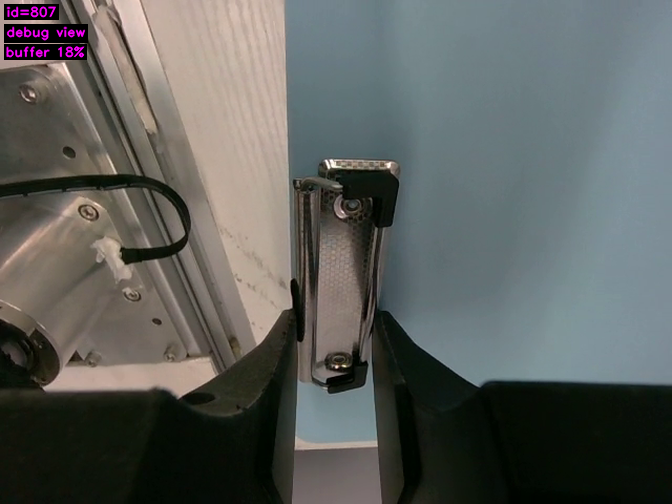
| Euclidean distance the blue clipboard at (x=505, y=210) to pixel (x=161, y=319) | 23.1 cm |
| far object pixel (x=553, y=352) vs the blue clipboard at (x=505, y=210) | pixel (x=553, y=352) |
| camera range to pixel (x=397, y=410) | 7.4 cm |
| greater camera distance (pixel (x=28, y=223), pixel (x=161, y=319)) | pixel (x=161, y=319) |
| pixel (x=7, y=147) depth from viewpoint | 18.7 cm |
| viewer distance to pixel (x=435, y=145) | 11.0 cm |
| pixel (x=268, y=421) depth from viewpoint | 6.9 cm |
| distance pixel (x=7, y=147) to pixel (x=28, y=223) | 3.6 cm |
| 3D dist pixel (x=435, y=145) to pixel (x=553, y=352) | 10.4 cm |
